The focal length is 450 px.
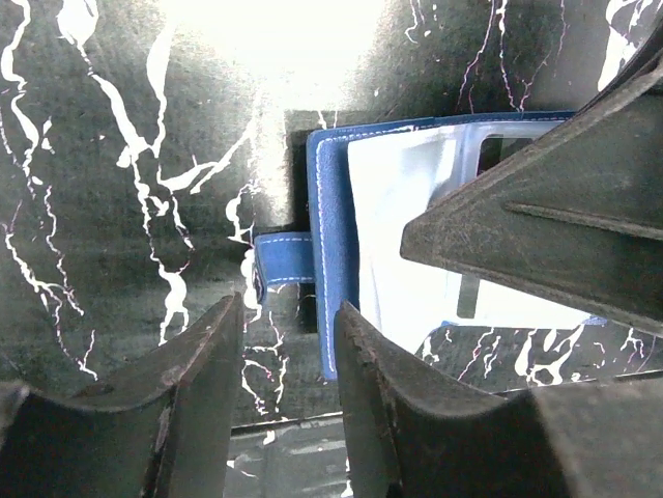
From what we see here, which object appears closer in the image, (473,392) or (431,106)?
(473,392)

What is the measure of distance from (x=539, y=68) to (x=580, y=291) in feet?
0.373

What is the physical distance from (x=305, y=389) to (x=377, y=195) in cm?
11.7

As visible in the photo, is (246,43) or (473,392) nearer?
(473,392)

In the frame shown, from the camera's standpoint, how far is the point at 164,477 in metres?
0.061

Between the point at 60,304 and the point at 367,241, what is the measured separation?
0.126 m

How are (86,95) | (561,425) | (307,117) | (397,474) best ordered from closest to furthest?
(561,425)
(397,474)
(86,95)
(307,117)

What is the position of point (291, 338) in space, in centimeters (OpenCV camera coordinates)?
(-1.9, 4.3, 21.4)

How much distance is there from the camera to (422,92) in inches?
7.36

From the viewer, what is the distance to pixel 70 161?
15.4 cm

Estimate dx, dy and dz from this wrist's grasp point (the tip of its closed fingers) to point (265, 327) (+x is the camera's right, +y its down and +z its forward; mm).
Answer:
(-15, 17, 58)

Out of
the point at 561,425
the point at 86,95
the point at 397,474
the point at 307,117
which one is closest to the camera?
the point at 561,425

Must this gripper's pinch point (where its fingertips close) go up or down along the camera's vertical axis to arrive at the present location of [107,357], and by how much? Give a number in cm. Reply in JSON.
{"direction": "down", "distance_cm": 2.8}

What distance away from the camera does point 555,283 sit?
135 millimetres

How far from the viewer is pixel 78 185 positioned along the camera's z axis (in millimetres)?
158

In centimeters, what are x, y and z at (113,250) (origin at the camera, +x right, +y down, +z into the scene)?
(-8.7, 0.1, 17.1)

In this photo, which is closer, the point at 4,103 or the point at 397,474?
the point at 397,474

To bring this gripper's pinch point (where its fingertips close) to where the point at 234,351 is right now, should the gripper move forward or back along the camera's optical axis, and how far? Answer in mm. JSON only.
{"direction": "back", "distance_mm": 19}

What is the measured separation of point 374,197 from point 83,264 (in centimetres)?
11.6

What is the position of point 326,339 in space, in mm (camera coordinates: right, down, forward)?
(-2, 39, 193)

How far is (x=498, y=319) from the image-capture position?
8.35 inches

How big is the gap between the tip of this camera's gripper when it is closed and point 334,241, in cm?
3.3

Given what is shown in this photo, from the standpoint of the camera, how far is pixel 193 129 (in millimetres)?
164

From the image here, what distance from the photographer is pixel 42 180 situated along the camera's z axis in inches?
6.05

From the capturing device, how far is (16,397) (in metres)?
0.033

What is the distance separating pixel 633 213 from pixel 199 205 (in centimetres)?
14.2

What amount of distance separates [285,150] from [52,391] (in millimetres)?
146
